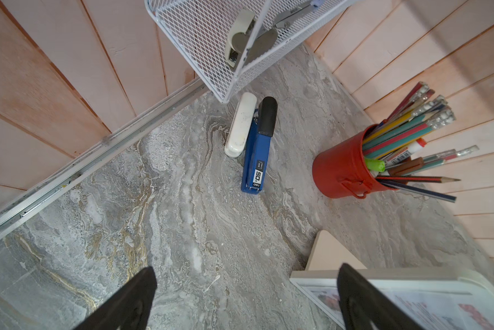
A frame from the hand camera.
As the camera sees it, on which side, right or left, is the blue stapler seen at 263,121 free to be touched without a sideways swipe also catching the red pencil cup seen at 343,178?
Answer: left
To increase the gap between the blue stapler seen at 263,121 and the red pencil cup seen at 343,178 by moving only the blue stapler seen at 263,121, do I sweep it left or right in the image?
Answer: left
